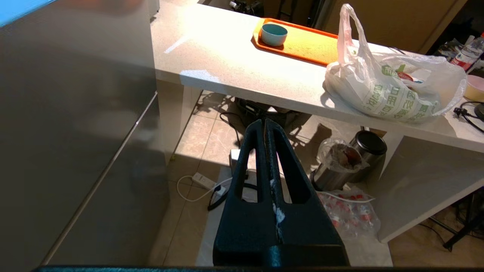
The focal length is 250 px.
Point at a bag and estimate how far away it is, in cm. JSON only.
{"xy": [404, 88], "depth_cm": 70.1}
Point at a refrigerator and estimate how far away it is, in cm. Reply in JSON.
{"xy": [84, 198], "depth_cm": 54.5}
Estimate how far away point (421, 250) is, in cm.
142.1
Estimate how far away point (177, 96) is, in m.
1.39
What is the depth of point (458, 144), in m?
0.81
